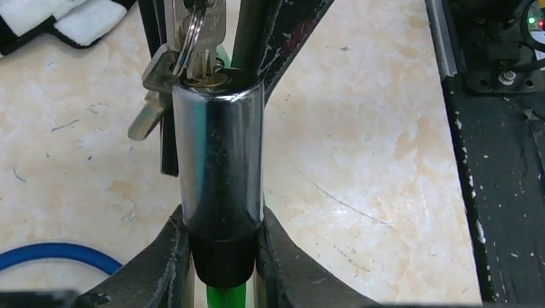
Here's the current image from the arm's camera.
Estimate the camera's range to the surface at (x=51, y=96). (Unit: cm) 36.0
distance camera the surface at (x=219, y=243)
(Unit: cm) 10.9
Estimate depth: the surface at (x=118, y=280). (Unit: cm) 8.2
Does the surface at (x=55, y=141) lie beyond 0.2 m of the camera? yes
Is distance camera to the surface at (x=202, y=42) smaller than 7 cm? no
